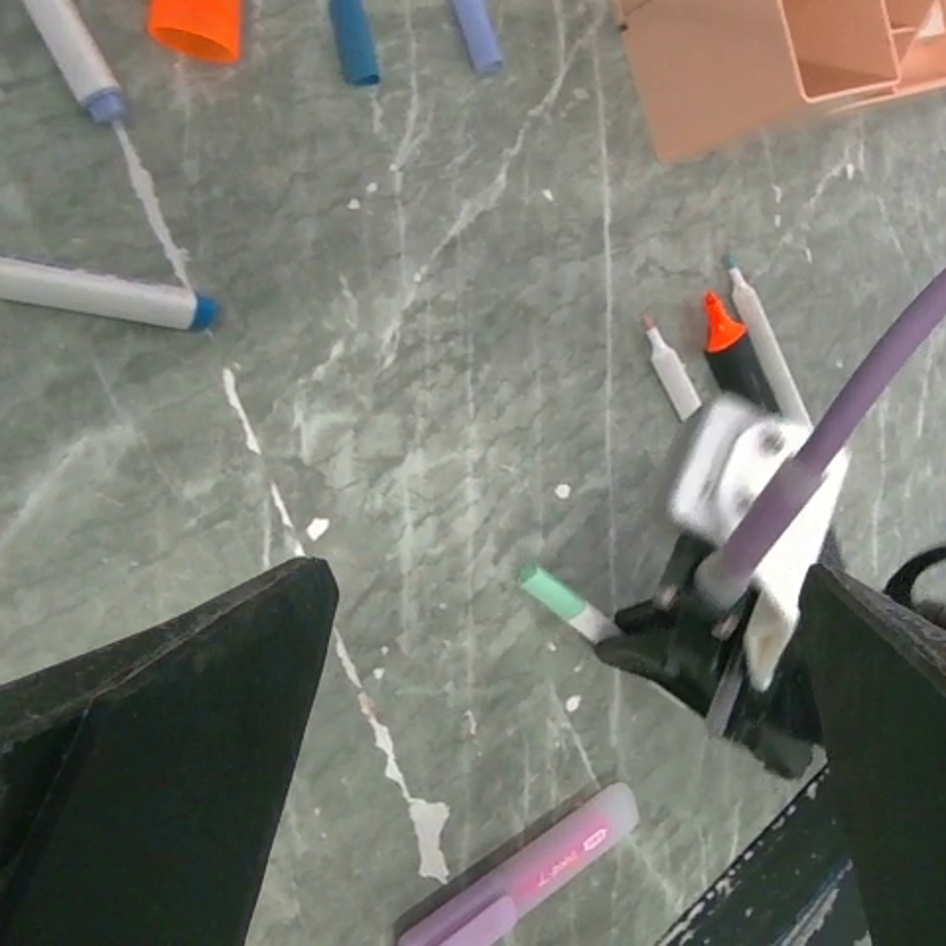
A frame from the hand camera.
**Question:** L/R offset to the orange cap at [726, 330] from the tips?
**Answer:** 6.8 centimeters right.

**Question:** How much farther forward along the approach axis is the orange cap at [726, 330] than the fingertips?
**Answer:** 24.8 centimeters.

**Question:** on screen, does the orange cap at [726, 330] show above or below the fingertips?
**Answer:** Above.

